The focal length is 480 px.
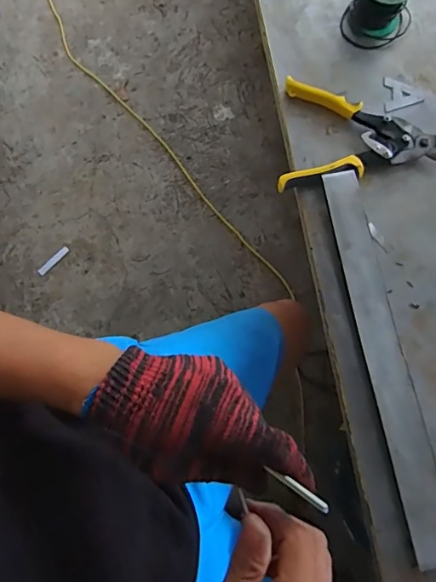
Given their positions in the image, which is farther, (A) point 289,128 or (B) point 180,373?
(A) point 289,128

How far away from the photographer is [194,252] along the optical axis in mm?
1358

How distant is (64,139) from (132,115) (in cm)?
22.1

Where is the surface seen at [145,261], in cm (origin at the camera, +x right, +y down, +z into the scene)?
(-20.8, -9.0, 136.3)

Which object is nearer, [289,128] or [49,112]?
[289,128]

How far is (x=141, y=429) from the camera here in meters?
0.327

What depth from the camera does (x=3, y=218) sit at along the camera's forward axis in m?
1.389

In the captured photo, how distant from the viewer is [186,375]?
348mm

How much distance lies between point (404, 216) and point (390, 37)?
26.5cm

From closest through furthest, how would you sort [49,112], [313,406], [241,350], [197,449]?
1. [197,449]
2. [241,350]
3. [313,406]
4. [49,112]

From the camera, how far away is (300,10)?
25.62 inches

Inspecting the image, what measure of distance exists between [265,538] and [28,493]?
0.568 feet

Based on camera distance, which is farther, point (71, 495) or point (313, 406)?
point (313, 406)

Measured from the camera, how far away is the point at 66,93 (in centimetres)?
146.6

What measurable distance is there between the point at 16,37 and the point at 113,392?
157.5 cm

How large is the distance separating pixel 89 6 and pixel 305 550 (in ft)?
5.521

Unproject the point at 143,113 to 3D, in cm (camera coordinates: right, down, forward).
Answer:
(-23.6, -56.0, 145.2)

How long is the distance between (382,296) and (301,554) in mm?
313

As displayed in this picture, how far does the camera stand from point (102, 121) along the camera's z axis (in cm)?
142.7

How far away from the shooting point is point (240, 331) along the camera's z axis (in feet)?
2.291

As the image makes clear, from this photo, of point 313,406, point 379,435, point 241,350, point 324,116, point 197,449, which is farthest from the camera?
point 313,406

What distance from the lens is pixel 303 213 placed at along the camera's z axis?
0.601 metres

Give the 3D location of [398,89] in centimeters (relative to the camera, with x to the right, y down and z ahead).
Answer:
(24.4, -27.4, 62.5)
